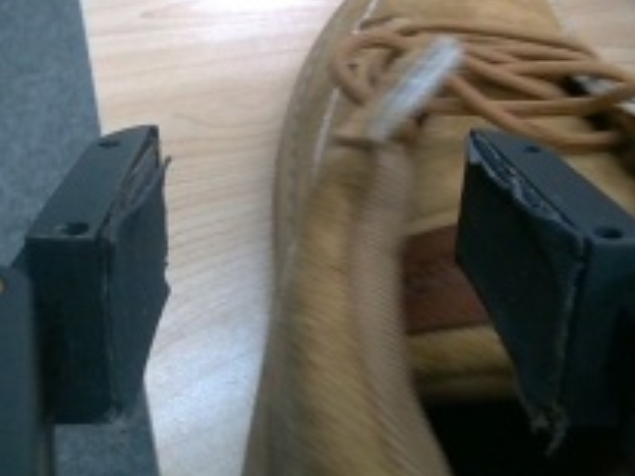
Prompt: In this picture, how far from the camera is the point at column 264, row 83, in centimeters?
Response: 28.9 cm

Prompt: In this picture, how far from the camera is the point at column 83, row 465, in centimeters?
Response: 78.0 cm

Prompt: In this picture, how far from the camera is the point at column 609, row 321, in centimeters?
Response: 8.2 cm

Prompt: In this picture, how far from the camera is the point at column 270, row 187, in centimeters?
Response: 26.6 cm

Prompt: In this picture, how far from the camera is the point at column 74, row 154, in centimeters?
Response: 97.2 cm

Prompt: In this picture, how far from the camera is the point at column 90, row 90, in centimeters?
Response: 102.7 cm

